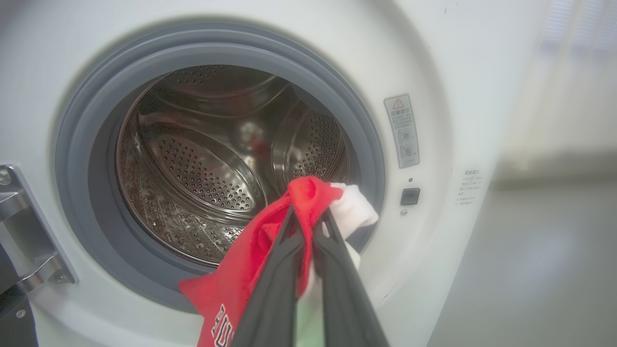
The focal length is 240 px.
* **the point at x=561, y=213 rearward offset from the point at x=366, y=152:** 78 cm
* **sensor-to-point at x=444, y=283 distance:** 33 cm
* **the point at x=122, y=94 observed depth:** 18 cm
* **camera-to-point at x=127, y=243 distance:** 26 cm
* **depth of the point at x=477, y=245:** 85 cm
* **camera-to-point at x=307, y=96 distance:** 23 cm
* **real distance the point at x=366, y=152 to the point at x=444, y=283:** 24 cm
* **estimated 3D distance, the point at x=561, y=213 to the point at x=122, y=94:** 158 cm
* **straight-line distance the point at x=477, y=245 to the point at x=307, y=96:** 96 cm
